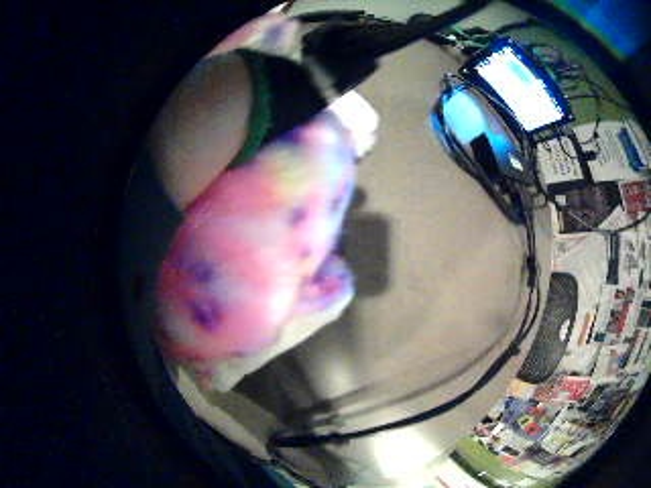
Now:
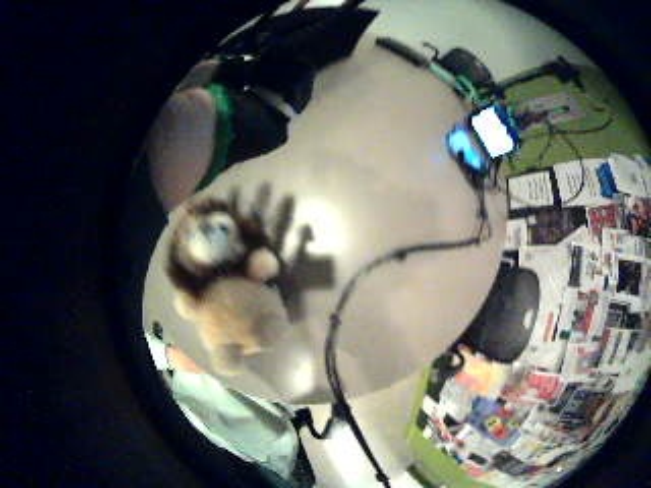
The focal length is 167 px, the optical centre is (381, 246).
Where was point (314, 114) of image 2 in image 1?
out of view
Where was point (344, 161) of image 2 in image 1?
out of view
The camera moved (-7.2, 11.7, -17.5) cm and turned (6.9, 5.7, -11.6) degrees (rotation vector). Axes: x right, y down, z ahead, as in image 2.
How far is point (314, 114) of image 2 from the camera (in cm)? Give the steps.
In image 1: out of view, so can't triangulate
Depth by eye ≈ 16.0 cm
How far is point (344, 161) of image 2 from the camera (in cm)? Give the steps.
In image 1: out of view, so can't triangulate
Depth by eye ≈ 17.7 cm
